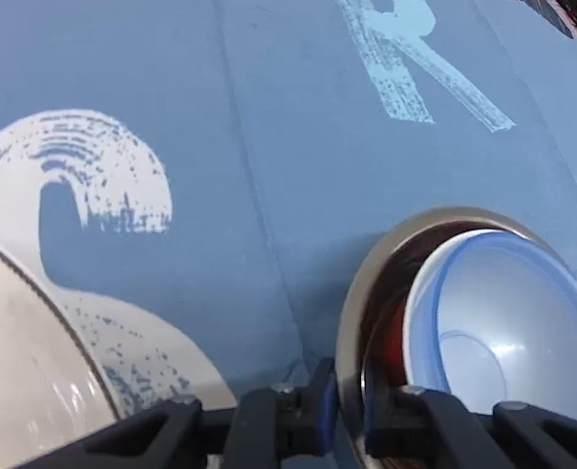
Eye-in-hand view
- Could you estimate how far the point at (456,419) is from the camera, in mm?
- 83 mm.
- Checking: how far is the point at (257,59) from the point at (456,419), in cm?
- Somewhere around 23.2 cm.
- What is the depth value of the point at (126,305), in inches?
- Depth: 7.0 in.
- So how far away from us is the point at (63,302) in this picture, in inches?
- Approximately 6.7 in.
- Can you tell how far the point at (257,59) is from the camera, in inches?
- It's roughly 10.2 in from the lens.
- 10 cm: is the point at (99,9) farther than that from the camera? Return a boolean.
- True
